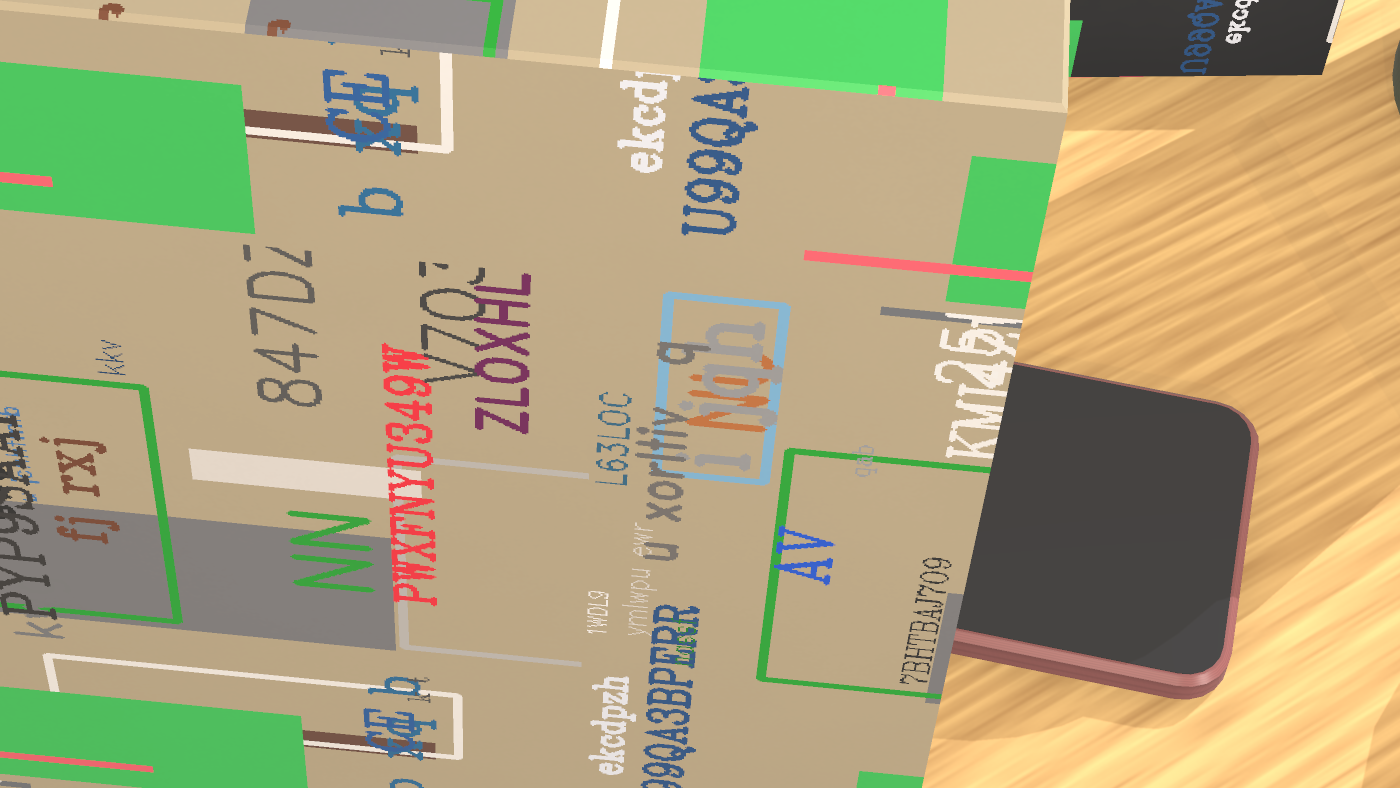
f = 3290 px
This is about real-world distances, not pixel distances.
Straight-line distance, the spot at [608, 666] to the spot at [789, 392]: 8.0 centimetres.
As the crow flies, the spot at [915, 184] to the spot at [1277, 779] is 27.3 centimetres.
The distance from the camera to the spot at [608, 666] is 51.4 centimetres.
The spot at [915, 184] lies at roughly 41.3 centimetres from the camera.
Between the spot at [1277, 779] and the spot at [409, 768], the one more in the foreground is the spot at [409, 768].
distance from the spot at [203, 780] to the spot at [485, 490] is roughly 10.7 centimetres
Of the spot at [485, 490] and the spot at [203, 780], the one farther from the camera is the spot at [203, 780].
